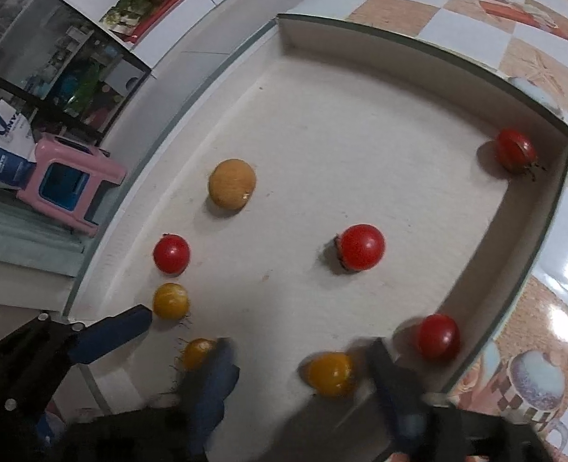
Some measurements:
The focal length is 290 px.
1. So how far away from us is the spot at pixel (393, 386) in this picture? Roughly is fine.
3 inches.
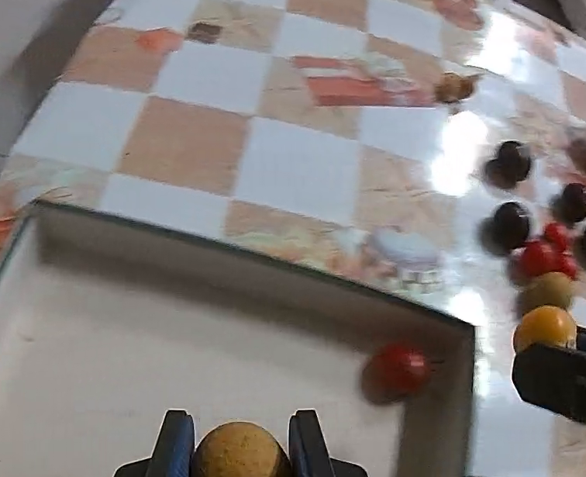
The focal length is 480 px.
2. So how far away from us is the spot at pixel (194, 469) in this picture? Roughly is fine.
4 inches.
